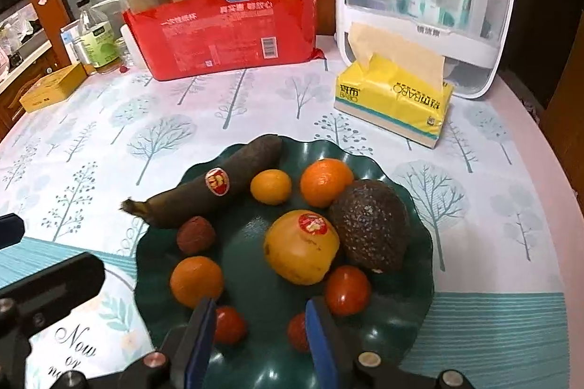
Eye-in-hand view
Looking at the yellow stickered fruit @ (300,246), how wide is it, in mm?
I'd say 49 mm.
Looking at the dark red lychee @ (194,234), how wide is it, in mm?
I'd say 32 mm.
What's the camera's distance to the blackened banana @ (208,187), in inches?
I'd estimate 9.4 in.
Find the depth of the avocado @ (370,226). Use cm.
Maybe 18.5 cm.
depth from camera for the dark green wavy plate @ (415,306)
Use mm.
Roughly 179 mm from the viewpoint.
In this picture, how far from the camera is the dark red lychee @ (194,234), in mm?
Roughly 226 mm.
